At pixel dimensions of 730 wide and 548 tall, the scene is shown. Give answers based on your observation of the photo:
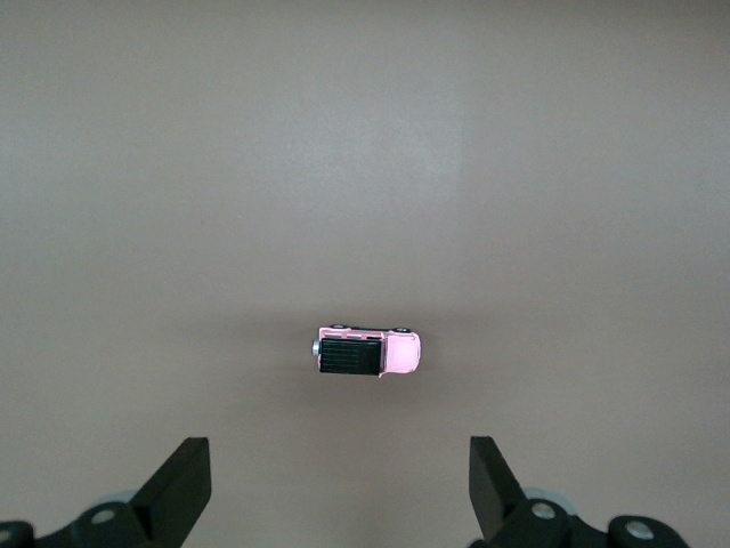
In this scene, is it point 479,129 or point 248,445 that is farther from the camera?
point 248,445

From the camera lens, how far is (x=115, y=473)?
585 mm

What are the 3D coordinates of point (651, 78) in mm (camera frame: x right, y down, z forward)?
(344, -243, 531)

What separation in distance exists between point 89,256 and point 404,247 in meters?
0.40

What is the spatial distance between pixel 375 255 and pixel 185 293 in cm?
24.6

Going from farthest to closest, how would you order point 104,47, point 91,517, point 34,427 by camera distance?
point 34,427 > point 104,47 > point 91,517

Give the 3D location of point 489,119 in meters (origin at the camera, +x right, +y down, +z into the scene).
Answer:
(0.147, -0.194, 0.535)

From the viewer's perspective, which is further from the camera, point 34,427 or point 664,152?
point 34,427

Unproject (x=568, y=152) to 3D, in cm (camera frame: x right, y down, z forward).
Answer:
(24.6, -15.6, 54.1)

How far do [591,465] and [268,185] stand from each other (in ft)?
1.84

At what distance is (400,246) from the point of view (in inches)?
21.79

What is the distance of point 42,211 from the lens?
1.782 ft

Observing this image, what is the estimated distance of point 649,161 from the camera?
543 mm

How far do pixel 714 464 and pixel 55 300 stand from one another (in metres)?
0.89

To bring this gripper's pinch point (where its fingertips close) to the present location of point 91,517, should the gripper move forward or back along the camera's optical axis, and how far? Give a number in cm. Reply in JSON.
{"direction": "back", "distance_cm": 6.2}

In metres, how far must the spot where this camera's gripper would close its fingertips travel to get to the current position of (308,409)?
0.43

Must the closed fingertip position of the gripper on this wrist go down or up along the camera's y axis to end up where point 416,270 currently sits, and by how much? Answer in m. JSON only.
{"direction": "up", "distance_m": 0.074}

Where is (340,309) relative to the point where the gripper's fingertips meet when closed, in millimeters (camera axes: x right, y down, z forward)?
(-25, -23, 398)

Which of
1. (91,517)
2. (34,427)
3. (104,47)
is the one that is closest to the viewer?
(91,517)

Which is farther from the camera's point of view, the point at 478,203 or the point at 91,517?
the point at 478,203

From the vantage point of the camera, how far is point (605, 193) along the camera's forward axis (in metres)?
0.55

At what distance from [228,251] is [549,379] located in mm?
444

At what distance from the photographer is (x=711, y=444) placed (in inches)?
23.18

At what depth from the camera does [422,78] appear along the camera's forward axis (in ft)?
1.73

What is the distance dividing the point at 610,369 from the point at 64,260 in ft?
2.34

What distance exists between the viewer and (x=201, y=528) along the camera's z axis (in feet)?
1.95

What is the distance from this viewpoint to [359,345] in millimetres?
516
